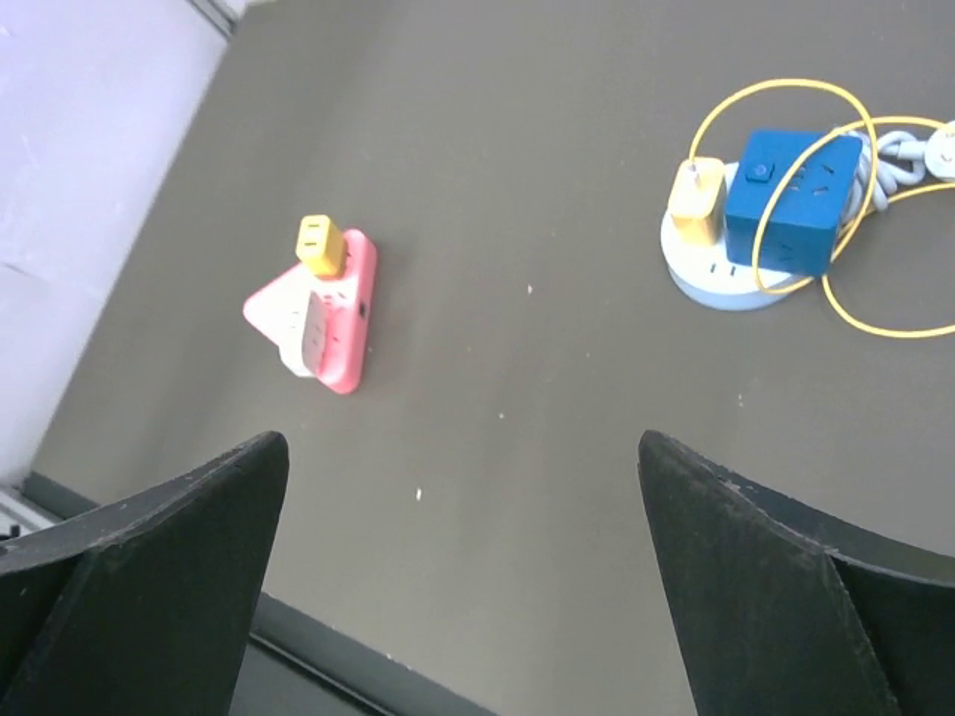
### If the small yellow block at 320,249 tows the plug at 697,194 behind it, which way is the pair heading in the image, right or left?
left

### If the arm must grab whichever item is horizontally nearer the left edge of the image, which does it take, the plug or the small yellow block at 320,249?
the small yellow block

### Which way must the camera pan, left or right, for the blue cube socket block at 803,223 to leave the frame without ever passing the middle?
left

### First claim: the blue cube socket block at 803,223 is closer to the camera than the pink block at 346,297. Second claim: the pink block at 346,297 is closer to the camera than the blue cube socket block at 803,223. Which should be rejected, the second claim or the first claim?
the second claim

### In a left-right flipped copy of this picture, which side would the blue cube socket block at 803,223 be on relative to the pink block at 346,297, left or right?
left

